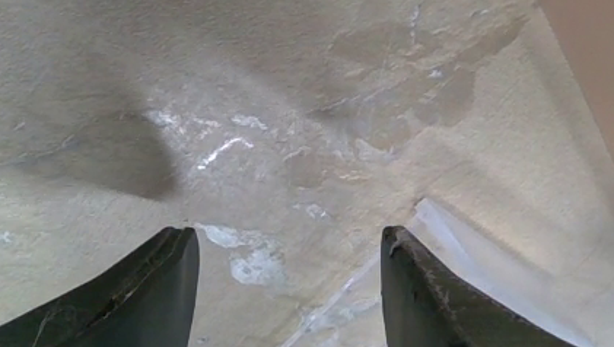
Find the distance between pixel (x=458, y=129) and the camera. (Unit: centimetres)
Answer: 18 centimetres
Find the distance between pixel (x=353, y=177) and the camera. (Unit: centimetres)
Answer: 18 centimetres
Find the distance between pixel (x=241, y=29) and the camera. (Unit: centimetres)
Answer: 14 centimetres
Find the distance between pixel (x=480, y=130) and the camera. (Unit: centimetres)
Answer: 18 centimetres
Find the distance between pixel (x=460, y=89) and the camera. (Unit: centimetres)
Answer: 17 centimetres
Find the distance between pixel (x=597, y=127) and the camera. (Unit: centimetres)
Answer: 20 centimetres
